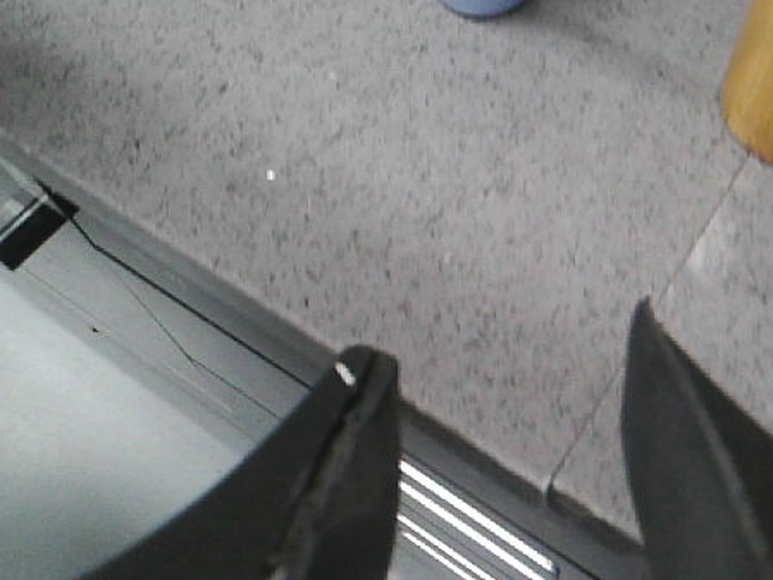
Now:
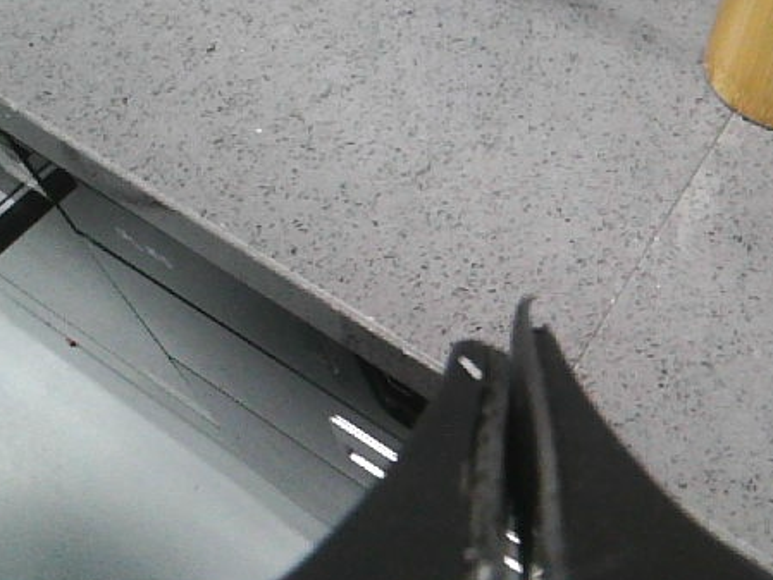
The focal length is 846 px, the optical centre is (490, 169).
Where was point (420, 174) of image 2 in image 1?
[433, 221]
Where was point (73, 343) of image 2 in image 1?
[95, 330]
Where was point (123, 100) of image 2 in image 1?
[135, 143]
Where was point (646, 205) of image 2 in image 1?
[660, 253]
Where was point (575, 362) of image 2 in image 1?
[587, 419]
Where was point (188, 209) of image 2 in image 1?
[201, 256]
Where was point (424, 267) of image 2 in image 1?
[436, 318]
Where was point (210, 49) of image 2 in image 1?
[222, 88]
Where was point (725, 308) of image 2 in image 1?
[739, 362]
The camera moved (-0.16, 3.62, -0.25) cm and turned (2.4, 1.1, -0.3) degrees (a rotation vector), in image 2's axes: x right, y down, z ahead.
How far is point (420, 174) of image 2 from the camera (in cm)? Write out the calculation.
In image 1: (433, 221)
Lens distortion: small
With the camera's turn undone = (433, 221) rotated by (-2.4, -1.1, 0.3) degrees = (416, 256)
Disparity in y = 256 − 174 = 82 px
Pixels from centre = 256 − 169 = 87 px
Depth = (focal length × move down − pixels from centre × move ahead) ÷ disparity = (846 × 3.62 − 87 × (-0.25)) ÷ 82 = (3062.52 − (-21.75)) ÷ 82 = 3084.27 ÷ 82 = 37.6 cm
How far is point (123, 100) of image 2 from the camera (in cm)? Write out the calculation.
In image 1: (135, 143)
Lens distortion: small
With the camera's turn undone = (135, 143) rotated by (-2.4, -1.1, 0.3) degrees = (116, 176)
Disparity in y = 176 − 100 = 76 px
Pixels from centre = 176 − 169 = 7 px
Depth = (focal length × move down − pixels from centre × move ahead) ÷ disparity = (846 × 3.62 − 7 × (-0.25)) ÷ 76 = (3062.52 − (-1.75)) ÷ 76 = 3064.27 ÷ 76 = 40.3 cm
